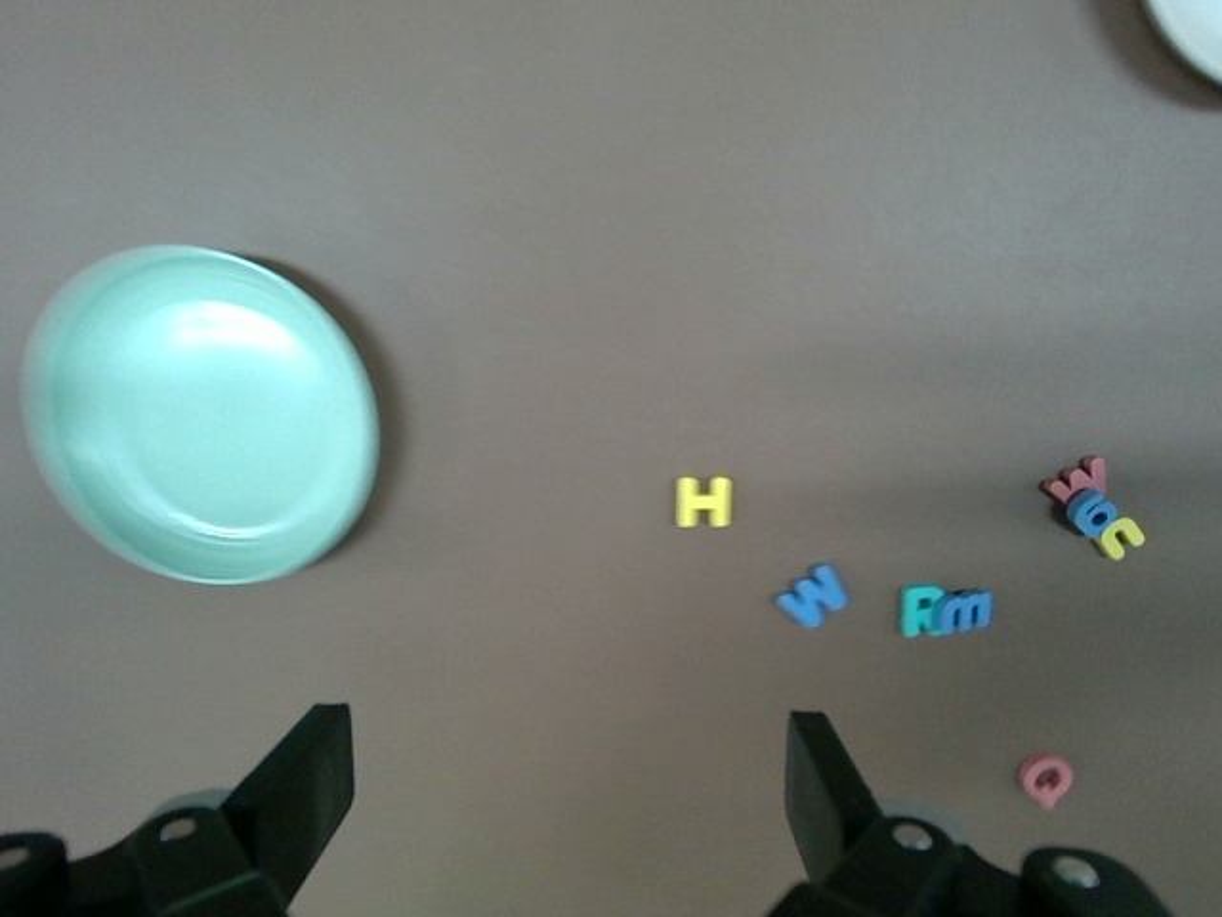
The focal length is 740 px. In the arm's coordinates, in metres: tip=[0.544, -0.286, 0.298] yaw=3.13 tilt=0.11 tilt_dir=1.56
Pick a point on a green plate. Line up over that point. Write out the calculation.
Green plate: pixel (201, 411)
Going straight down, the gripper lands at: (600, 471)
Error right in the picture ≈ -0.242 m
Error up in the picture ≈ 0.044 m
Picture right, in the arm's axes = (cos(yaw), sin(yaw)) = (cos(3.13), sin(3.13)) = (-1.000, 0.012)
Picture up, in the arm's axes = (-sin(yaw), cos(yaw)) = (-0.012, -1.000)
Move = error right × picture right + error up × picture up = -0.242 × (-1.000, 0.012) + 0.044 × (-0.012, -1.000) = (0.241, -0.047) m
Target = tip + move = (0.544, -0.286) + (0.241, -0.047) = (0.785, -0.333) m
Distance to move = √(0.241² + (-0.047)²) = 0.246 m
Lined up before the move (within 0.02 m)? 0.246 ≥ 0.02, so no
